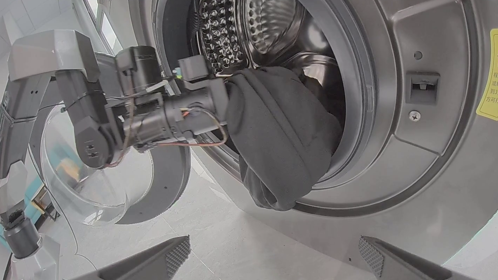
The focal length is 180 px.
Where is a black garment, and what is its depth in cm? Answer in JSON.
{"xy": [280, 137], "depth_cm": 16.9}
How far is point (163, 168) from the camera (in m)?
0.373
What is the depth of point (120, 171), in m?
0.279
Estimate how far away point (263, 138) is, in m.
0.168
